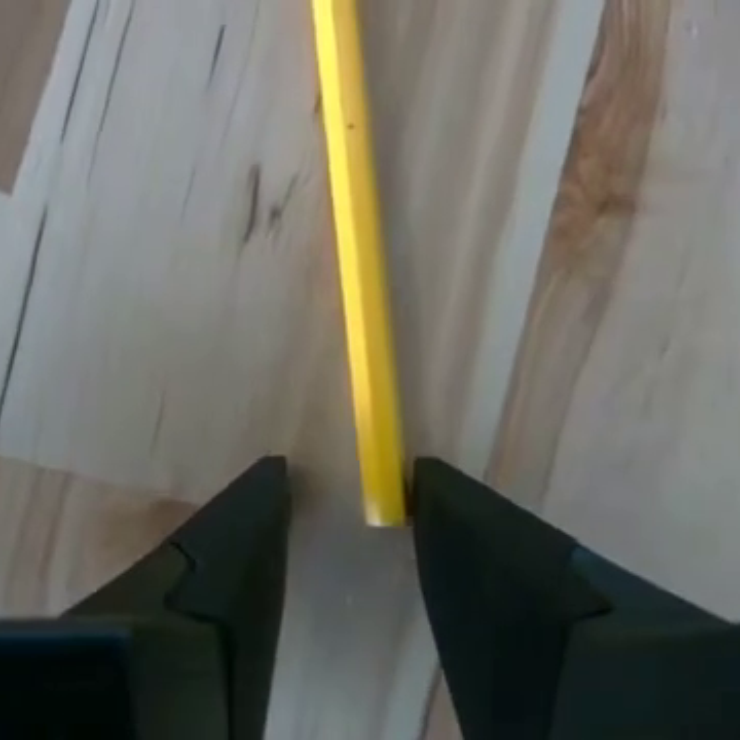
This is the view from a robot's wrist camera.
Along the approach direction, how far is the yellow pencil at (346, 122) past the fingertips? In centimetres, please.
1.4 cm.

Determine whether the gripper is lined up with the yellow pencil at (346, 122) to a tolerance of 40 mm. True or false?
False.

